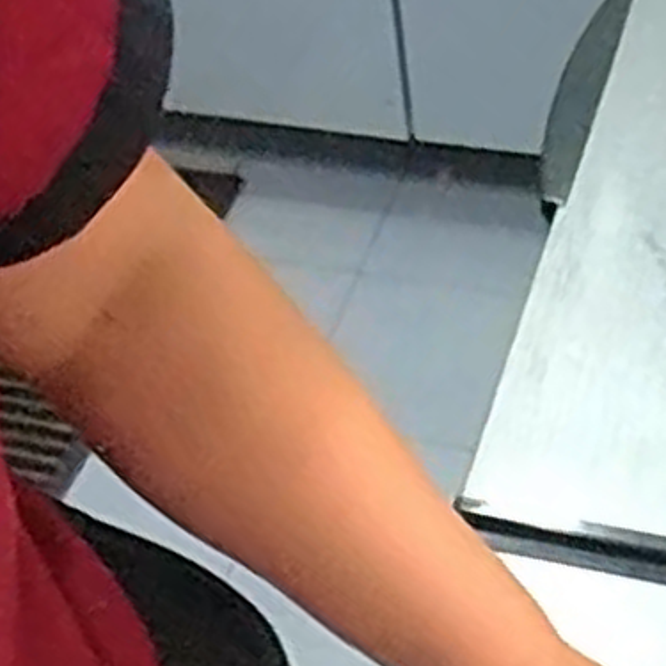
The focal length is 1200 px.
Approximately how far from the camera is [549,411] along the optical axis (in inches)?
26.99

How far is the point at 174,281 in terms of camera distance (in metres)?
0.415

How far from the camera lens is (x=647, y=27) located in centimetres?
92.4

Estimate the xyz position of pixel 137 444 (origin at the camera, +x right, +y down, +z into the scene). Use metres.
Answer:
(-0.067, 0.039, 0.425)

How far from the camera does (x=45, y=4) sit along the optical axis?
1.061 feet

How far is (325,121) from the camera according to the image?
191.9 centimetres

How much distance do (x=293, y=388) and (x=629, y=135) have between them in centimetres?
47.0

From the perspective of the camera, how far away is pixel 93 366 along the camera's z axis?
418 millimetres

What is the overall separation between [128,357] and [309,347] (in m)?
0.062

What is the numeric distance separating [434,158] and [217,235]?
1.675 m

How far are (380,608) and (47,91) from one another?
21.2 cm

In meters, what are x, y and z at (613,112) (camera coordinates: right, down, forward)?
(0.198, -0.155, 0.831)

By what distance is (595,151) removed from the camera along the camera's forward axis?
801 millimetres

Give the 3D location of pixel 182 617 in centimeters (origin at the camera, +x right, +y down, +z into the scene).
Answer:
(-6.1, 11.6, 50.1)

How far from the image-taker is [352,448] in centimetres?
42.2

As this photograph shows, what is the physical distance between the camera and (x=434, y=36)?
5.652ft
